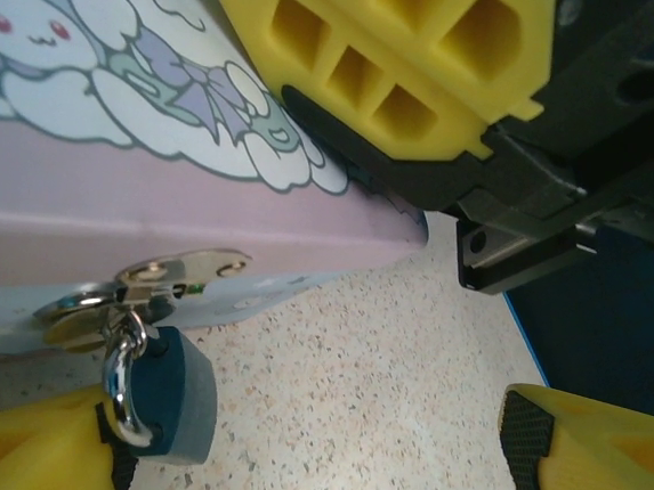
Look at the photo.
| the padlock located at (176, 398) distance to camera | 8.4 centimetres. |
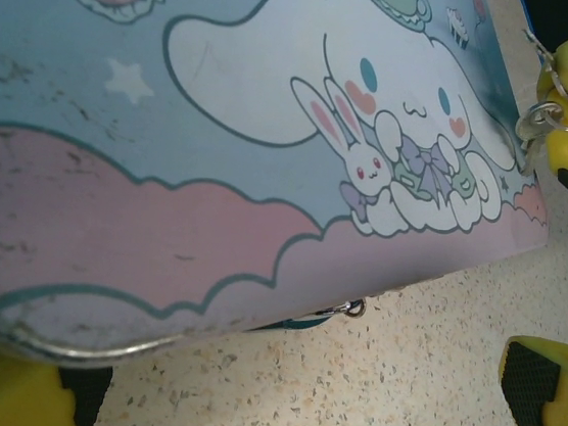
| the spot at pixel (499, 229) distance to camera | 11.2 centimetres. |
